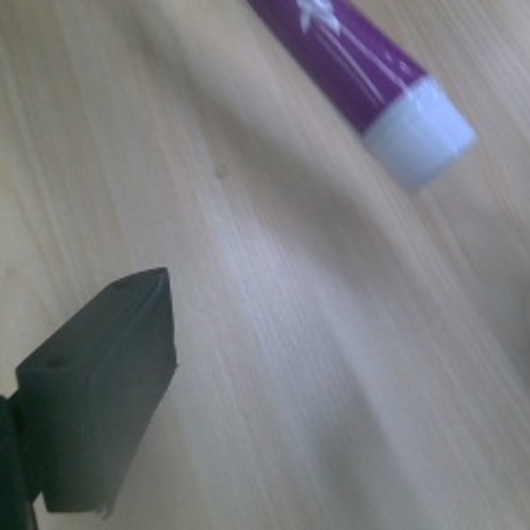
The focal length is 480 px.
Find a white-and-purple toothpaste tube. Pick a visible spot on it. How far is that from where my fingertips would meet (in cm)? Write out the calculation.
Where the fingertips would meet: at (350, 292), depth ≈ 11.2 cm
White-and-purple toothpaste tube: at (389, 98), depth ≈ 13.7 cm
Ahead = object depth - fingertip depth = 13.7 - 11.2 = 2.5 cm
Right of the fingertips ≈ 1.3 cm
Down from the fingertips ≈ -5.4 cm
Distance = √(ahead² + right² + down²) = √(2.5² + 1.3² + (-5.4)²) = 6.1 cm
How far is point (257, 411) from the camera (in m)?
0.16
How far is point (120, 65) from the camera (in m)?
0.21
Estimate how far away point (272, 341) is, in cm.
16.9
